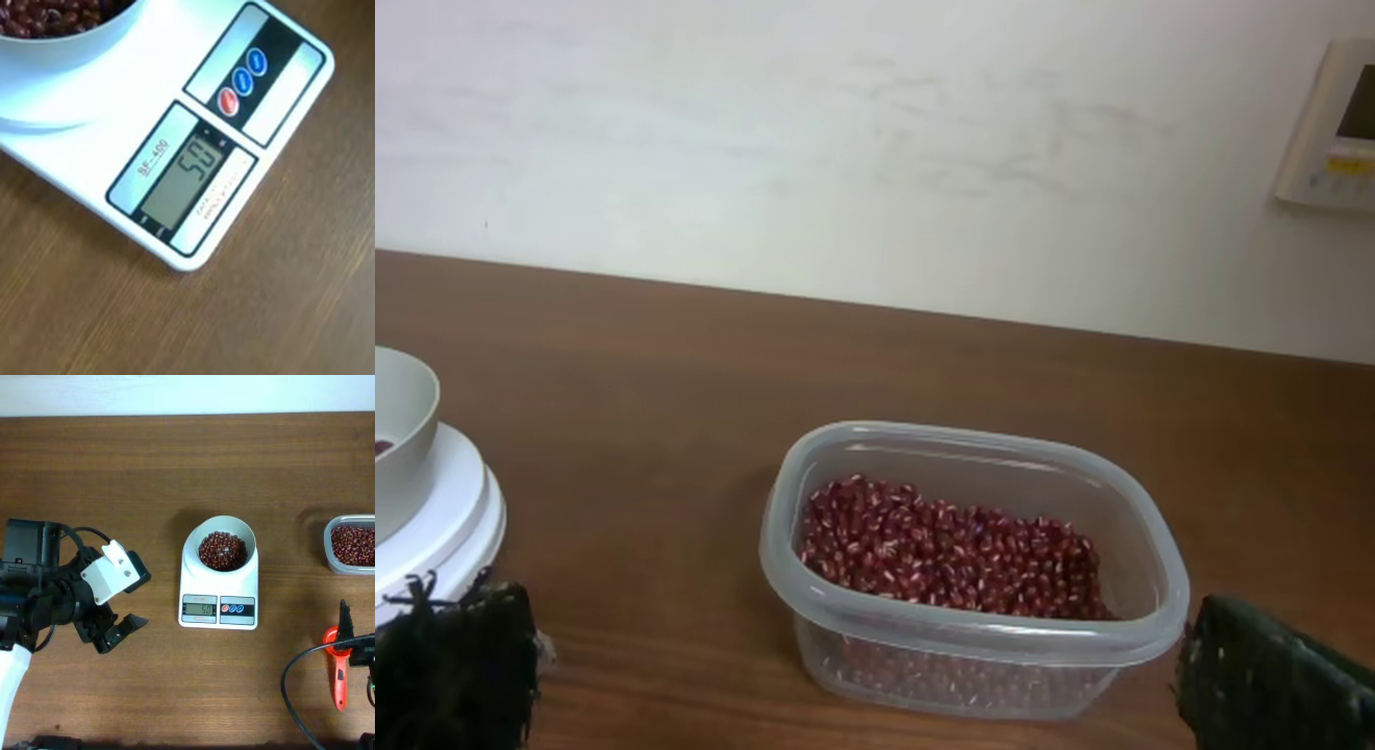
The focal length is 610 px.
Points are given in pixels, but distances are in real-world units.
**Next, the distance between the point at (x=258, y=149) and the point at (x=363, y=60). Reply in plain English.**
Somewhere around 9.3 cm.

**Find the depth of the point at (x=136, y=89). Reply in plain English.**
32.6 cm, roughly.

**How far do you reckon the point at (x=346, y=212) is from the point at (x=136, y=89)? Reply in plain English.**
They're about 13.4 cm apart.

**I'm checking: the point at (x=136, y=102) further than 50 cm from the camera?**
No

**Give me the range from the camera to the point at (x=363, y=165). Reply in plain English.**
Somewhere near 35.0 cm.

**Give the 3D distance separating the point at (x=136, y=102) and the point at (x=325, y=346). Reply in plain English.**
16.4 cm

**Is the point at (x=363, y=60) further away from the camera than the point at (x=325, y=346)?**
Yes

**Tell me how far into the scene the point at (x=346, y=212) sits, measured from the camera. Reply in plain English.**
About 34.1 cm from the camera.

